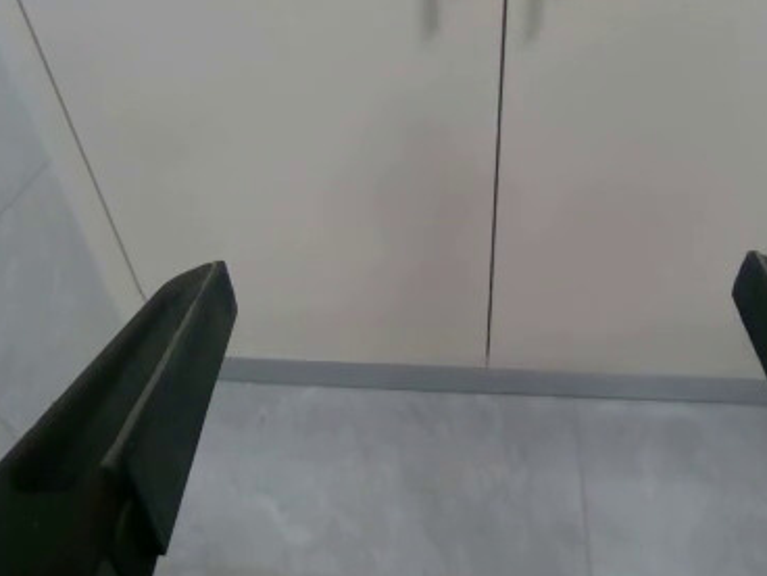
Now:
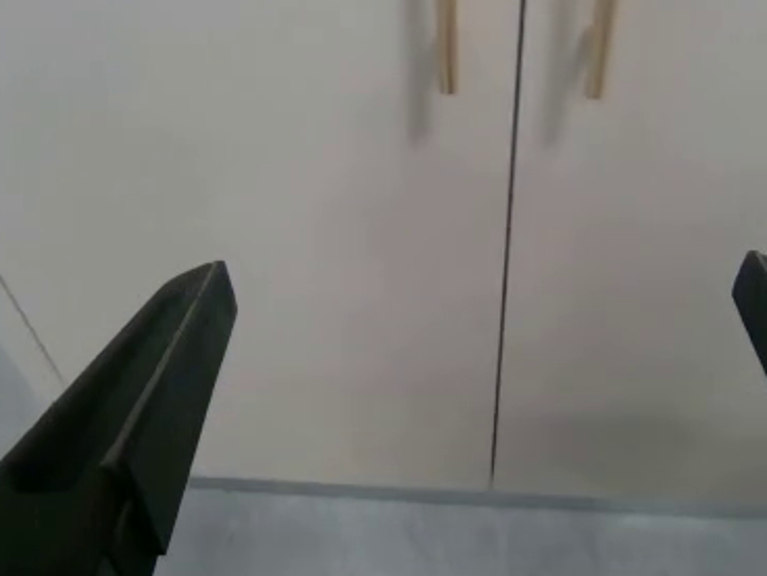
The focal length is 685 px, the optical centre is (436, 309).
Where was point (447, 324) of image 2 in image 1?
[450, 200]
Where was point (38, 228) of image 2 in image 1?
[124, 116]
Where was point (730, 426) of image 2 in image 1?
[684, 296]
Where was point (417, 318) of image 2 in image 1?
[427, 194]
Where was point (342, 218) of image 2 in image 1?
[369, 103]
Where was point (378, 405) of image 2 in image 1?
[392, 281]
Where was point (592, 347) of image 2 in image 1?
[568, 220]
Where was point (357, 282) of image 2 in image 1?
[379, 162]
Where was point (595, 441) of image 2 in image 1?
[573, 314]
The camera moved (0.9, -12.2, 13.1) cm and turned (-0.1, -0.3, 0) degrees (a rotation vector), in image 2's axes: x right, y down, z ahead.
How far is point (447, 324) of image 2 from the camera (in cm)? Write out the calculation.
In image 1: (450, 200)
Lens distortion: small
Without the rotation = (450, 200) rotated by (0.1, 0.3, 0) degrees = (454, 199)
Shift in y = 199 - 324 = -125 px
Pixels from centre = 199 - 309 = -110 px
Depth = (focal length × move down - pixels from centre × move ahead) / shift = (685 × (-12.2) - (-110) × 13.1) / (-125) = (-8357 - (-1441)) / (-125) = -6916 / (-125) = 55.3 cm
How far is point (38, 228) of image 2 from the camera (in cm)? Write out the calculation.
In image 1: (124, 116)
Lens distortion: small
Without the rotation = (124, 116) rotated by (0.1, 0.3, 0) degrees = (128, 115)
Shift in y = 115 - 228 = -113 px
Pixels from centre = 115 - 309 = -194 px
Depth = (focal length × move down - pixels from centre × move ahead) / shift = (685 × (-12.2) - (-194) × 13.1) / (-113) = (-8357 - (-2541.4)) / (-113) = -5815.6 / (-113) = 51.5 cm
